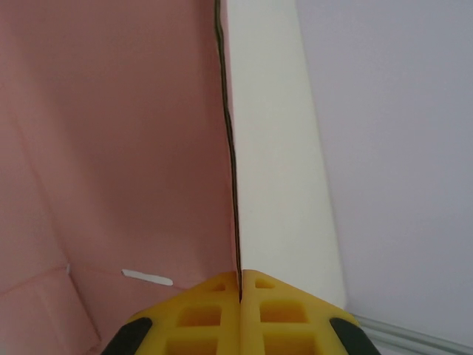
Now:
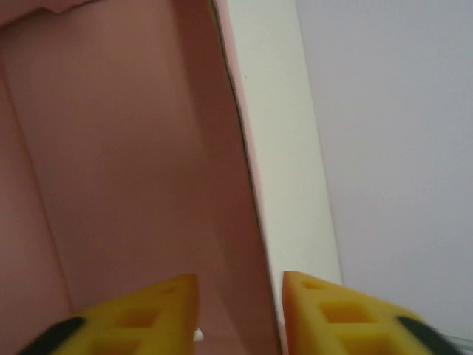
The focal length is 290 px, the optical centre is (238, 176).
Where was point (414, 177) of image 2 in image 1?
[423, 166]
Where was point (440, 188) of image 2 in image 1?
[453, 179]
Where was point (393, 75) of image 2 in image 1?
[401, 43]
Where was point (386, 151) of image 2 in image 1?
[391, 135]
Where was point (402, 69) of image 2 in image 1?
[412, 35]
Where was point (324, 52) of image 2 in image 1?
[322, 18]
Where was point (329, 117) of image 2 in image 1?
[328, 96]
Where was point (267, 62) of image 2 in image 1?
[244, 25]
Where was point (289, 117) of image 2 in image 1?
[274, 92]
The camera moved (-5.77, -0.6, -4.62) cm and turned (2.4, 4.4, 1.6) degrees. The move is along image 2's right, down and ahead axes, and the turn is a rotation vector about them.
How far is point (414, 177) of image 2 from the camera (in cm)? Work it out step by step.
In image 1: (423, 166)
Lens distortion: small
Without the rotation = (423, 166) rotated by (-2.4, -4.4, -1.6) degrees = (393, 174)
Disparity in x = 393 - 414 = -21 px
Pixels from centre = 393 - 238 = 155 px
Depth = (focal length * move right - pixels from centre * move ahead) / disparity = (290 * (-5.77) - 155 * (-4.62)) / (-21) = (-1673.3 - (-716.1)) / (-21) = -957.2 / (-21) = 45.6 cm
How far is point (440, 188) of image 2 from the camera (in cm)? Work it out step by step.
In image 1: (453, 179)
Lens distortion: small
Without the rotation = (453, 179) rotated by (-2.4, -4.4, -1.6) degrees = (421, 185)
Disparity in x = 421 - 440 = -19 px
Pixels from centre = 421 - 238 = 183 px
Depth = (focal length * move right - pixels from centre * move ahead) / disparity = (290 * (-5.77) - 183 * (-4.62)) / (-19) = (-1673.3 - (-845.46)) / (-19) = -827.84 / (-19) = 43.6 cm
